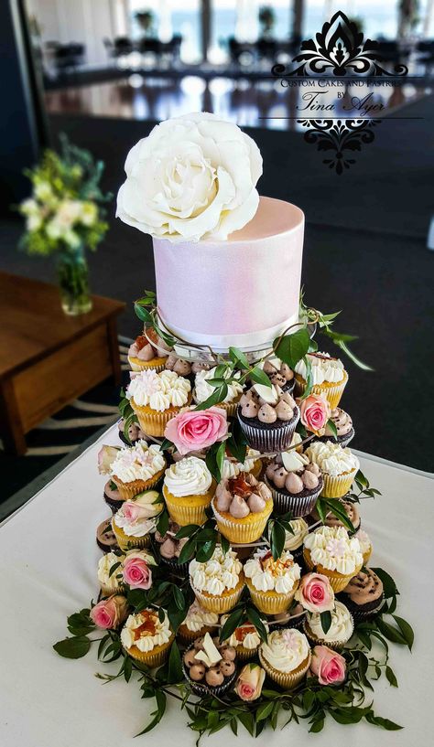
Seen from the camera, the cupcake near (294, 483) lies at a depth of 81.8cm.
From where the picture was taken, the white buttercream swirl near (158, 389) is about 82.2cm away.
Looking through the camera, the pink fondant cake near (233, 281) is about 74.4cm away.
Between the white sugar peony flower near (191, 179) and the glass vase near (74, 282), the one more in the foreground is the white sugar peony flower.
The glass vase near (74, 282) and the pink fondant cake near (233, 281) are 104.4cm apart.
